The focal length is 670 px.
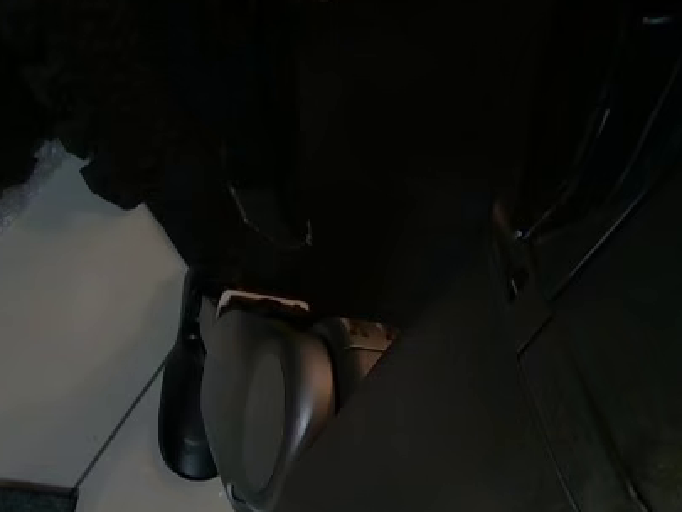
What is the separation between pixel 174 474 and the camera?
20.97 inches

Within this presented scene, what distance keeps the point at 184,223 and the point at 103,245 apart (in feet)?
0.227

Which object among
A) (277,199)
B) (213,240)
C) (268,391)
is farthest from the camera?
(213,240)

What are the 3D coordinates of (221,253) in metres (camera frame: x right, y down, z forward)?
(-0.104, -0.001, 0.586)

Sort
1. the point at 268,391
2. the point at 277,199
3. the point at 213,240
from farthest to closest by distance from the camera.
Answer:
the point at 213,240 → the point at 268,391 → the point at 277,199

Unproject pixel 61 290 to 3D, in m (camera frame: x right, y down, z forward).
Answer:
(-0.226, 0.028, 0.541)

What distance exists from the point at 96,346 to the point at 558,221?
0.502 meters

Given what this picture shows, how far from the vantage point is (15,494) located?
0.483m

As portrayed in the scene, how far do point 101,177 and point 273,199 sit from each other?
0.456 metres

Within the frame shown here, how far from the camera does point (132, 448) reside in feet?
1.731

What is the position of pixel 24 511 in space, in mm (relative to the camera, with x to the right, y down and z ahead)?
(-235, 189, 482)

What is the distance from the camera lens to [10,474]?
49.7cm

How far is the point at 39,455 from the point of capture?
506 millimetres

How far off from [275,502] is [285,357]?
0.056 meters

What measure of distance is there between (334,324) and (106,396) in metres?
0.328

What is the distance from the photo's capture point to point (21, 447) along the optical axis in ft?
1.653

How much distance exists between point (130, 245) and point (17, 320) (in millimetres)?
106

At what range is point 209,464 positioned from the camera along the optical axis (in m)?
0.527

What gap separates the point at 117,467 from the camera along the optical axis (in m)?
0.521

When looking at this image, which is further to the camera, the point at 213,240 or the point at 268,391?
the point at 213,240

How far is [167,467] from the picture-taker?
1.746 ft
